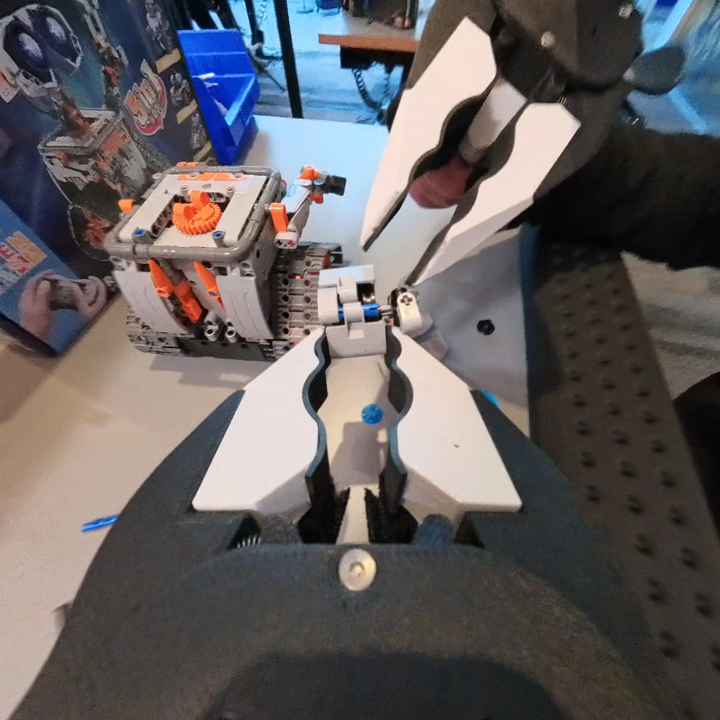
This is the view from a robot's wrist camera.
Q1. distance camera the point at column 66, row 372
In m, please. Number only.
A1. 0.260

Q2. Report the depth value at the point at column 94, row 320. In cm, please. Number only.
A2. 29.1

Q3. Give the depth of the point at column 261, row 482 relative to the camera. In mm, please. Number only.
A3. 67

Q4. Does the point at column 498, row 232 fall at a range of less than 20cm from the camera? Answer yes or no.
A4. No

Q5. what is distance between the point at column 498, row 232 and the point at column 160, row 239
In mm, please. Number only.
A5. 333

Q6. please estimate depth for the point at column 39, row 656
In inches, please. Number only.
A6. 6.4

